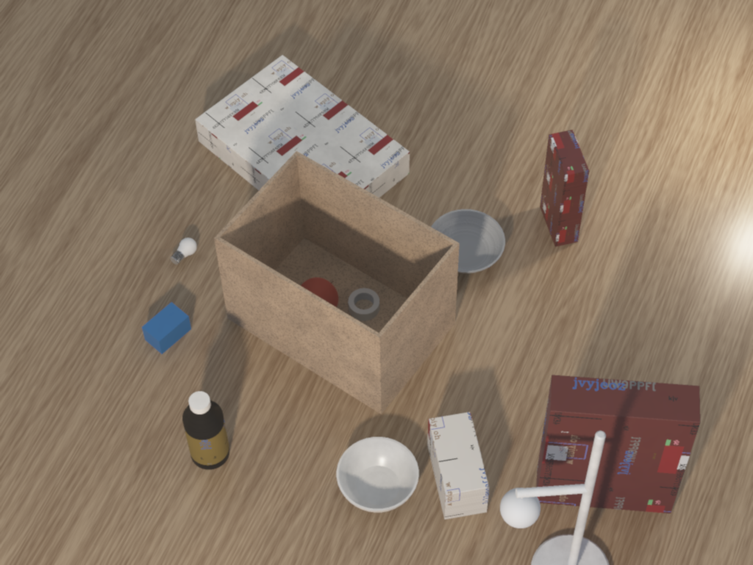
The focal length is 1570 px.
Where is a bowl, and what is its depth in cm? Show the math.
Location: (473, 238)
Edge pixels: (456, 210), (489, 266)
Size in pixels = √((489 − 456)² + (266 − 210)²) = 65 px
True size ≈ 11.0 cm
Distance from the camera = focal length × true size / size in pixels = 1570 × 11.0 / 65 = 265.7 cm
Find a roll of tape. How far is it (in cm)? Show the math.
Location: (364, 296)
Edge pixels: (348, 304), (379, 304)
Size in pixels = 379 − 348 = 31 px
True size ≈ 4.8 cm
Distance from the camera = focal length × true size / size in pixels = 1570 × 4.8 / 31 = 243.1 cm
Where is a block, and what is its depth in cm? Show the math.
Location: (166, 328)
Edge pixels: (148, 343), (184, 312)
Size in pixels = √((184 − 148)² + (343 − 312)²) = 48 px
True size ≈ 7.3 cm
Distance from the camera = focal length × true size / size in pixels = 1570 × 7.3 / 48 = 238.8 cm
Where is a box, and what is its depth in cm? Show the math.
Location: (632, 445)
Edge pixels: (542, 438), (690, 450)
Size in pixels = √((690 − 542)² + (450 − 438)²) = 148 px
True size ≈ 20.1 cm
Distance from the camera = focal length × true size / size in pixels = 1570 × 20.1 / 148 = 213.2 cm
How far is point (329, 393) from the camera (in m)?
2.421
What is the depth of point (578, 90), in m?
2.756
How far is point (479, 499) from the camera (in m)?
2.264
